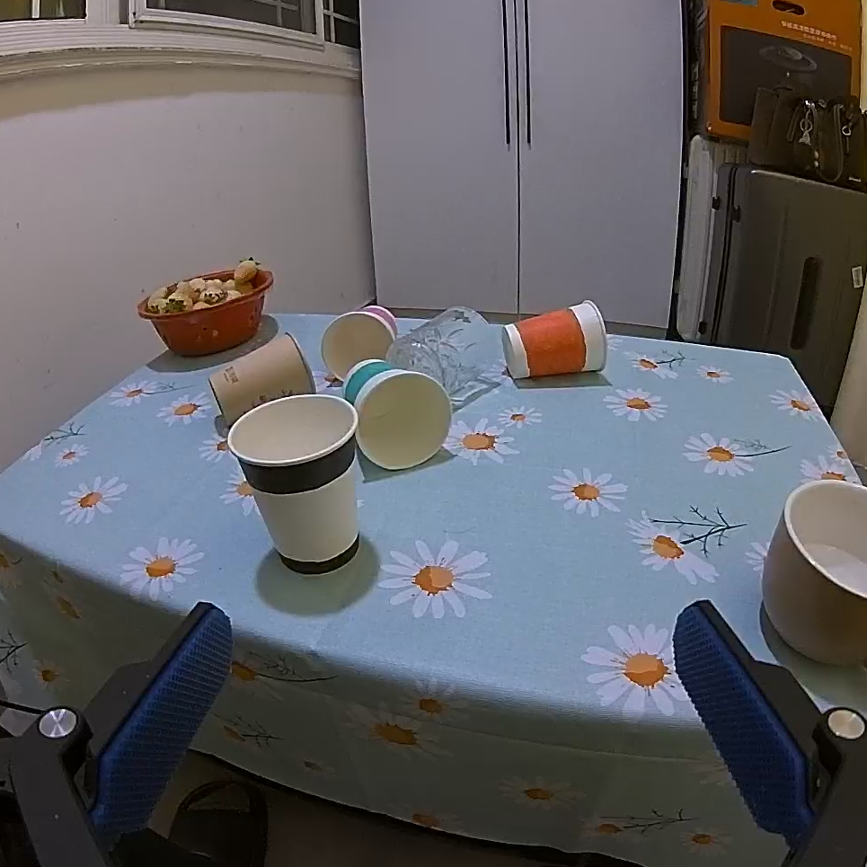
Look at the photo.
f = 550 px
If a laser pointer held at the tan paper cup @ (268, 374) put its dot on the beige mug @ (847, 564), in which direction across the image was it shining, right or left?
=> Right
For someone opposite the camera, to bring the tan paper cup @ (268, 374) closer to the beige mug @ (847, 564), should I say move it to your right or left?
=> Left
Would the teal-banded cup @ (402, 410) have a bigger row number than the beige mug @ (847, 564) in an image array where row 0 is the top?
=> No
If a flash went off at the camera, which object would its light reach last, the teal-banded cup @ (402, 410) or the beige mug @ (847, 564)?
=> The teal-banded cup
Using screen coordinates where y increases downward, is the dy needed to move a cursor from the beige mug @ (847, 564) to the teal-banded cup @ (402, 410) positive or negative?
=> Negative
